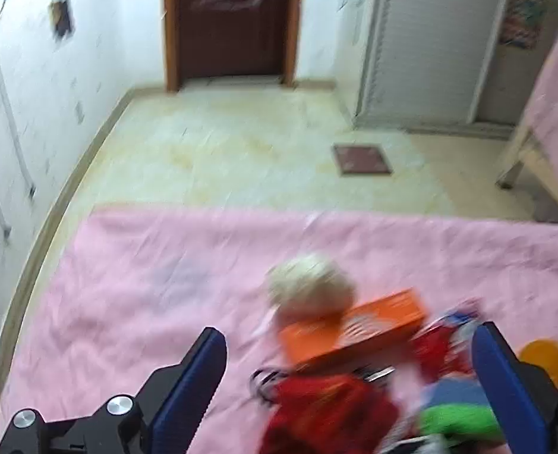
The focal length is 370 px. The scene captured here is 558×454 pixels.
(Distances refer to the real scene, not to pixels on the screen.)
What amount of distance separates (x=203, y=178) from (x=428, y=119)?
137.2 centimetres

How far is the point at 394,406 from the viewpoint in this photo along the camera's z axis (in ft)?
0.501

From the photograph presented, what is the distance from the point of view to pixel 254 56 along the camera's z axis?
2.360m

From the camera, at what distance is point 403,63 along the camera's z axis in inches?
69.89

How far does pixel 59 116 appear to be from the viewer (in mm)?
1400

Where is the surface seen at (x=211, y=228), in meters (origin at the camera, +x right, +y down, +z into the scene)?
(-0.055, 0.001, 0.297)

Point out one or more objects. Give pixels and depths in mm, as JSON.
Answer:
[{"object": "pink cloth", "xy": [154, 307], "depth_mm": 243}, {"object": "orange box", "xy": [362, 334], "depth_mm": 207}, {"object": "red wrapper", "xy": [333, 417], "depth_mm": 145}, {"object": "white paper ball", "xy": [312, 286], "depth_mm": 207}]

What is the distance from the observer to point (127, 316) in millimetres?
237

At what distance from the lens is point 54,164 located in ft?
4.578

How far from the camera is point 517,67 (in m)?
1.788

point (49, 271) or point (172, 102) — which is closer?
point (49, 271)

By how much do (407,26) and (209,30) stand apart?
1.312 meters

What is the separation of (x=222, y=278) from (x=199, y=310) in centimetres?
3.2

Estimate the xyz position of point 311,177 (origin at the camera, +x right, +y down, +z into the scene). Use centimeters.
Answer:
(14.8, -23.0, 167.4)

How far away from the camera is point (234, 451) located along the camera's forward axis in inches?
6.86

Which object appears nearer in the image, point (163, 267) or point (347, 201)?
point (163, 267)

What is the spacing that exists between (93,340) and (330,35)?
2.446 metres
